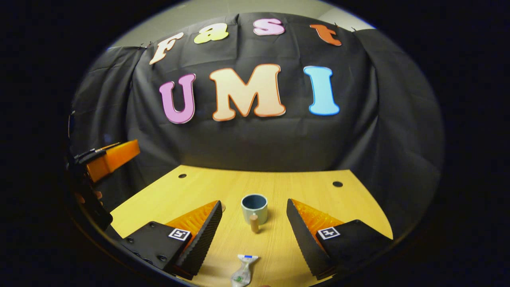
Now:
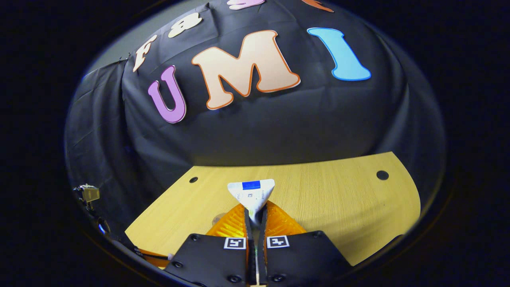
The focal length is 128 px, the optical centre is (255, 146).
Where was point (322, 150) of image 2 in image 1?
[291, 163]
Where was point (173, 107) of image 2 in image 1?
[181, 110]
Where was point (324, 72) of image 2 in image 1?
[304, 106]
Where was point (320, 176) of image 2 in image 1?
[288, 182]
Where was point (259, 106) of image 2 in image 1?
[251, 125]
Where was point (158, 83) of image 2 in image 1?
[173, 84]
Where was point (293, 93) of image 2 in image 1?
[278, 119]
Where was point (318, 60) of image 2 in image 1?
[303, 96]
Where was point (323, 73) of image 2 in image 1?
[303, 107]
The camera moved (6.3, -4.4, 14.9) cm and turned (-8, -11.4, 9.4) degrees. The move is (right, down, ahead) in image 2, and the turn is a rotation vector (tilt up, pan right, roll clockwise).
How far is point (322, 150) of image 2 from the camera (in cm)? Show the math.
Same point in image 1: (291, 163)
Lens distortion: too large to triangulate
Estimated depth ≈ 45.8 cm
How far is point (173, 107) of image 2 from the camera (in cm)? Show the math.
Same point in image 1: (181, 110)
Lens distortion: too large to triangulate
Estimated depth ≈ 47.8 cm
